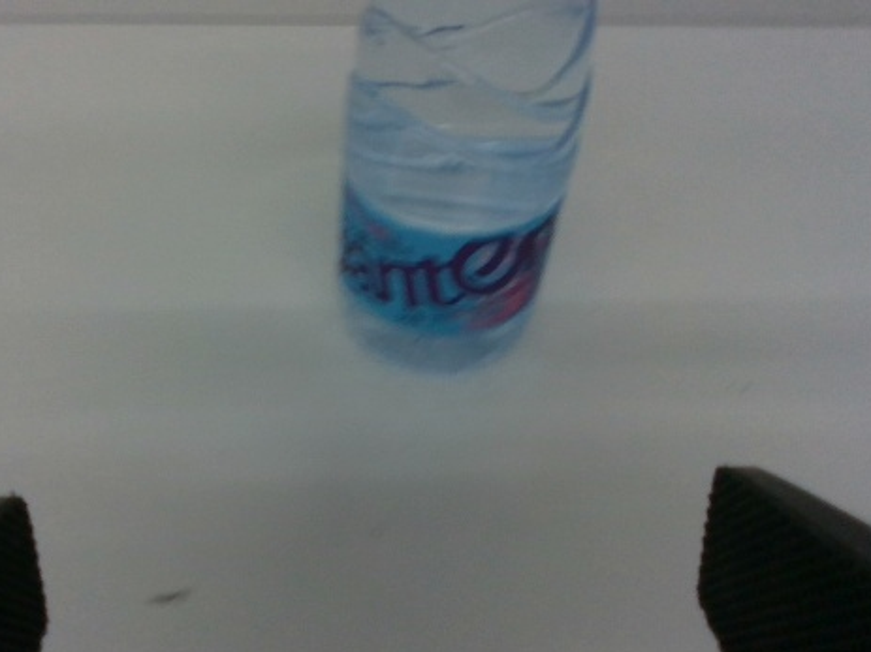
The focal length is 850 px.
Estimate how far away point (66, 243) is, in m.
0.32
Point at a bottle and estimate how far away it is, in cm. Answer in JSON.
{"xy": [420, 215], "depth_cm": 22.5}
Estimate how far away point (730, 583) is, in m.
0.11
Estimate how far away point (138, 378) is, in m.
0.28
